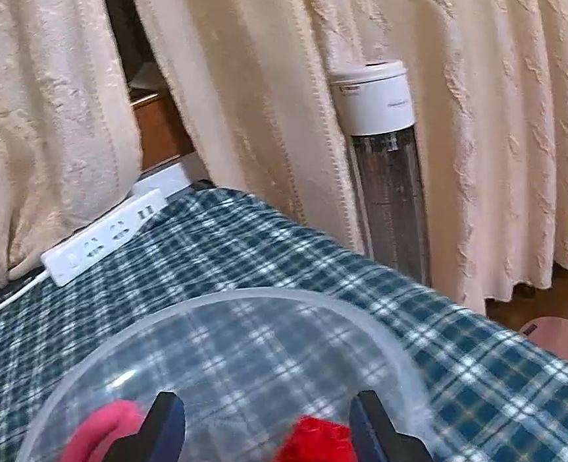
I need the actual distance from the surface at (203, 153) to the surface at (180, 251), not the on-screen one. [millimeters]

212 mm

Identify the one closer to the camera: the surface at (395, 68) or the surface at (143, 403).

The surface at (143, 403)

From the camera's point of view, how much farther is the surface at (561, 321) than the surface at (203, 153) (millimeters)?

449 mm

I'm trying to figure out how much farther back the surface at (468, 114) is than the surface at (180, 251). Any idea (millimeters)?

282 mm

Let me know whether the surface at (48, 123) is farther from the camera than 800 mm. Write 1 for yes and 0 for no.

0

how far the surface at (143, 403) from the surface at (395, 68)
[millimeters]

532 mm

